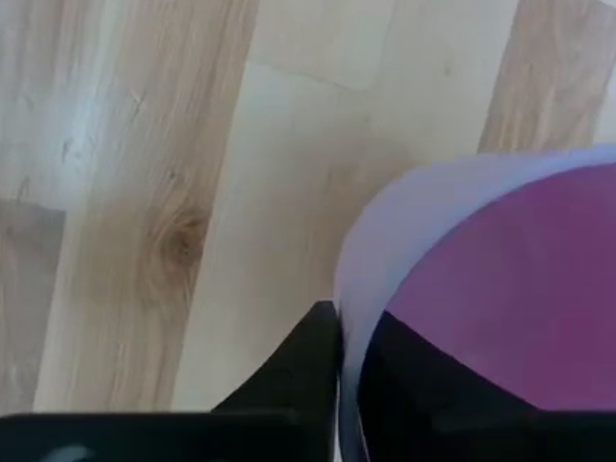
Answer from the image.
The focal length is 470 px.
Q1. Is the distance from the camera to point [454, 367] smaller than the distance from the camera to point [265, 176]? (yes/no)
A1. yes

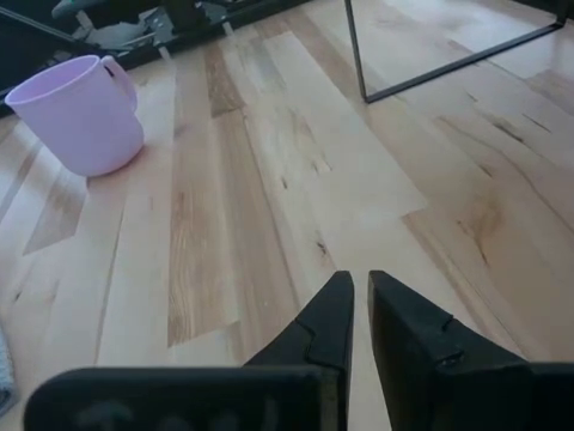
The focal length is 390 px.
Q2. Is the distance from the camera to point [394, 162] smaller than the distance from the camera to point [105, 85]? (yes/no)
A2. yes

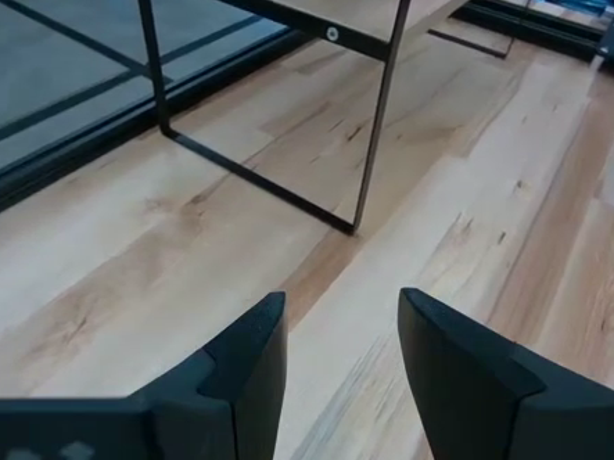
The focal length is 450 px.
Q3. Is the distance from the camera to point [83, 83] smaller than the distance from the camera to point [216, 320]? (yes/no)
A3. no

